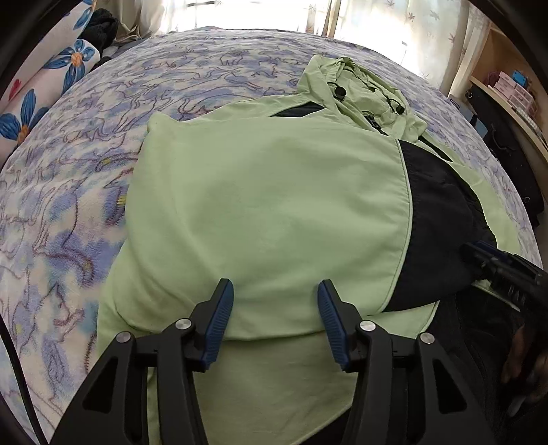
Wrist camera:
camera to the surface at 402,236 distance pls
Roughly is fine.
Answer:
~141mm
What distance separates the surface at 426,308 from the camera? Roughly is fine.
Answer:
~120mm
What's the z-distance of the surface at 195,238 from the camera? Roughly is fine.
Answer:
~121mm
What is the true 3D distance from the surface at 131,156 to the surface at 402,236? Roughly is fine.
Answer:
~270mm
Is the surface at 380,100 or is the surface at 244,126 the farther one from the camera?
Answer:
the surface at 380,100
